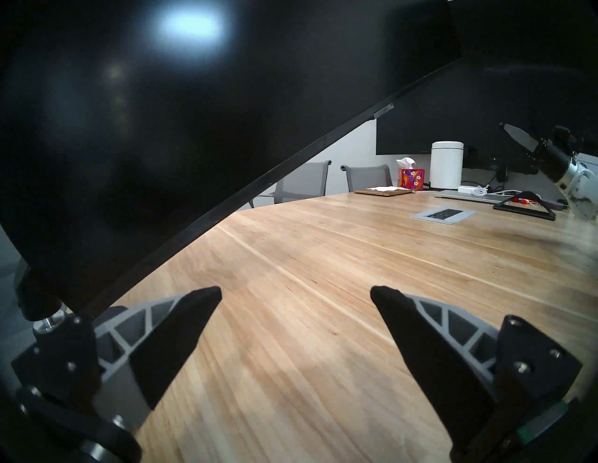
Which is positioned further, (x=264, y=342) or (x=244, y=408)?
(x=264, y=342)

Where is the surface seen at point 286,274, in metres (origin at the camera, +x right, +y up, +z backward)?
(-0.016, -0.068, -0.343)

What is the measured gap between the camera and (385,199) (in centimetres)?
94.0

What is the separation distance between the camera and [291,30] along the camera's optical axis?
203 mm

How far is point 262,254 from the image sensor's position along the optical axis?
42.2cm

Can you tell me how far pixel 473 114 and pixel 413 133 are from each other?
38.4 centimetres

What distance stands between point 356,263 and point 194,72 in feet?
1.085

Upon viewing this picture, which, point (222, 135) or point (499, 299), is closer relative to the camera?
point (222, 135)

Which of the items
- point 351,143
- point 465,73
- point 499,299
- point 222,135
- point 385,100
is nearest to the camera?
point 222,135

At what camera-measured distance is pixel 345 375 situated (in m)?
0.173

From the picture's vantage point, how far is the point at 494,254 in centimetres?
37.4

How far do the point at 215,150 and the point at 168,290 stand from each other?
0.740 feet

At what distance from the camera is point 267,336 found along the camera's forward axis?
0.220m

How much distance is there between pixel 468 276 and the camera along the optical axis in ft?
1.007

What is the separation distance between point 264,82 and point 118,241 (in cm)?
18.7

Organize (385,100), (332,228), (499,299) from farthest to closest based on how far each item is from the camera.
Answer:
(332,228) > (385,100) > (499,299)

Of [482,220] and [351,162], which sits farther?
[351,162]

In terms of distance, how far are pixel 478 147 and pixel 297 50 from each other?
1.334 m

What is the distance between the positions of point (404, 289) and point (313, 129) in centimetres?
22.9

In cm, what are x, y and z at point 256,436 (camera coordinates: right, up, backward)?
(-2.7, -13.4, -12.8)

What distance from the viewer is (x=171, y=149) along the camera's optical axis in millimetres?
169

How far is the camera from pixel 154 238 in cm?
17.5

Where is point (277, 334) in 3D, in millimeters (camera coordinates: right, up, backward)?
(-20, -105, -222)
